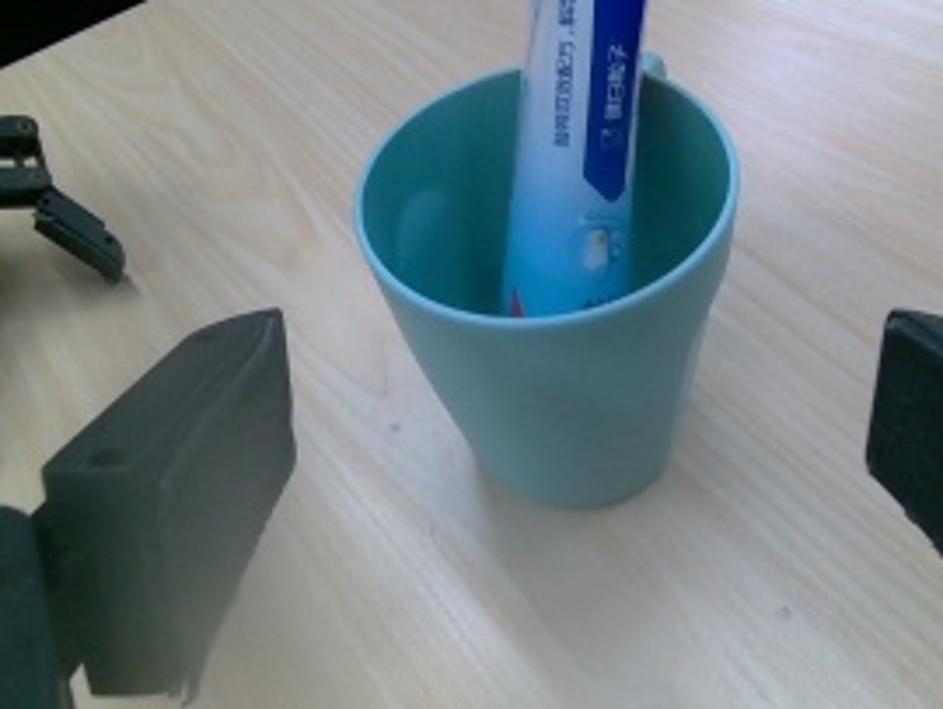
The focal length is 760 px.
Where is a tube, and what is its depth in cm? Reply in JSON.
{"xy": [581, 78], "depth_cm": 15.5}
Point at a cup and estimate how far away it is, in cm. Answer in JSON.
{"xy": [571, 413], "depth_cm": 17.0}
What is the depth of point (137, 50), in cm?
44.9
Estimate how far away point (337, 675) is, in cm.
20.6
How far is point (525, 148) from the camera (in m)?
0.17
